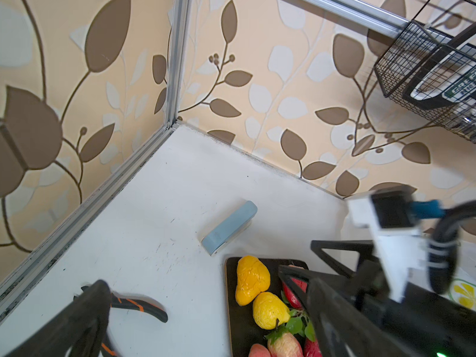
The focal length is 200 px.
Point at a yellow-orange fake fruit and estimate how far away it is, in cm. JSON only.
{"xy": [253, 277], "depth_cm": 37.2}
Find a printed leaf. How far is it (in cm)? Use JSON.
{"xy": [97, 143], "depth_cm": 44.8}
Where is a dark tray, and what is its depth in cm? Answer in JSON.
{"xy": [245, 332], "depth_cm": 35.3}
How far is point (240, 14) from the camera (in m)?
0.498
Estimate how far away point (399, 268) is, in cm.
18.3
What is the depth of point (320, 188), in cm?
70.7
